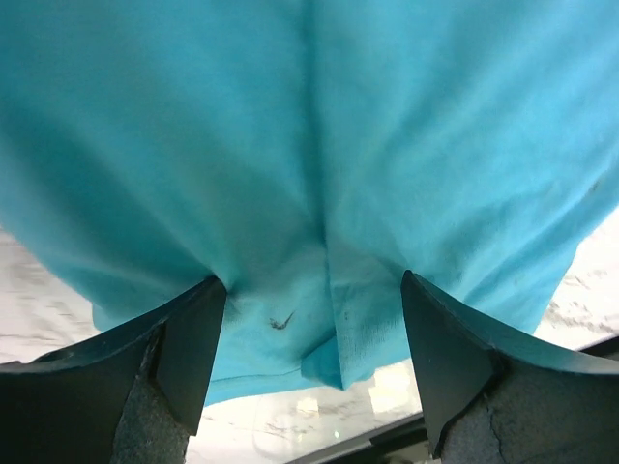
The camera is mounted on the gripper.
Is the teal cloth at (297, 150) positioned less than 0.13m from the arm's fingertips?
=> Yes
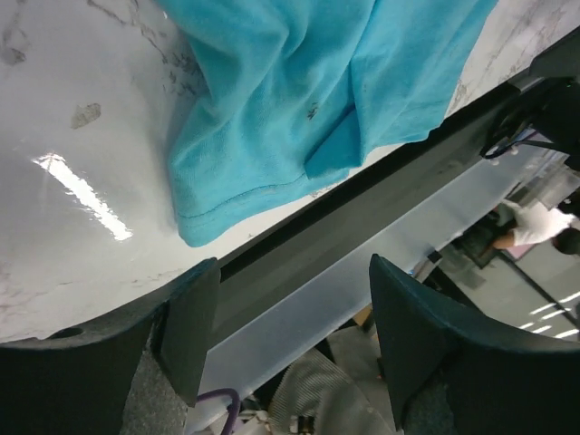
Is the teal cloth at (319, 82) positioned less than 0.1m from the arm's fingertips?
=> Yes
